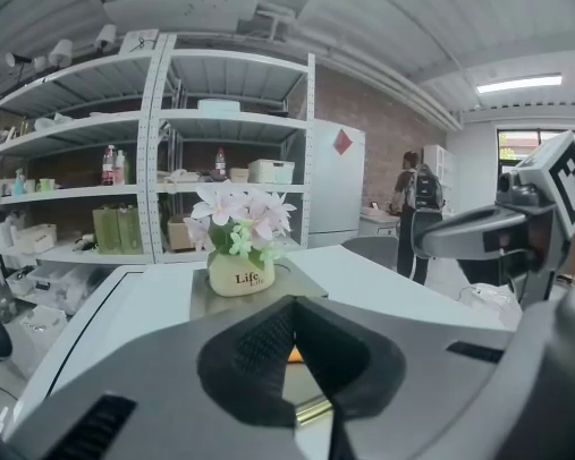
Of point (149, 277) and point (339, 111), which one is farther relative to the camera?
point (339, 111)

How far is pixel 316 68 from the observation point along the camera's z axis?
1493 millimetres

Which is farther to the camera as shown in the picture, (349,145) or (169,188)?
(349,145)

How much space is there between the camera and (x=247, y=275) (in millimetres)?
287

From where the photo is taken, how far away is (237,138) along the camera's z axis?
1.339 meters

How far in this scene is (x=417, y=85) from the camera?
5.939 ft

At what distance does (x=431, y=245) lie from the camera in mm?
139

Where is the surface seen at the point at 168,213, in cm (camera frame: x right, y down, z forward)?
(-104.2, -12.8, 132.1)

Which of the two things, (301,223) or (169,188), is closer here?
(169,188)

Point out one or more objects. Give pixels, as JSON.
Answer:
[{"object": "orange handle", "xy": [294, 354]}]

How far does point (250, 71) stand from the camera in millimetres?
902

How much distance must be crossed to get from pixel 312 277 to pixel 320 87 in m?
2.101

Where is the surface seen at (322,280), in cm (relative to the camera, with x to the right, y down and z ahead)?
(9.4, 13.7, 45.1)

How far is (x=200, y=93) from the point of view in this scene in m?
1.153

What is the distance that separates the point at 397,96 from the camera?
1.885 meters

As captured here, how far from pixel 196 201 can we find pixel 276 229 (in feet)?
4.715

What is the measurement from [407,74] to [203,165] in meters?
3.162

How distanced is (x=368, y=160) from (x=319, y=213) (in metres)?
1.358
